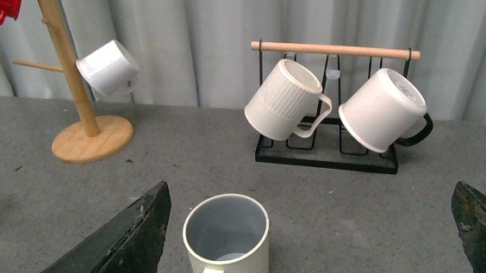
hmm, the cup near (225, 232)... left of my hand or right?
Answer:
The answer is left.
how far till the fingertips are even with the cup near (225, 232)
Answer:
Around 189 millimeters to go.
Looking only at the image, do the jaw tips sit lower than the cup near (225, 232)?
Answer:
No.
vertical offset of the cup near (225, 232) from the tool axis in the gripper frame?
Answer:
Jog 237 millimeters down.
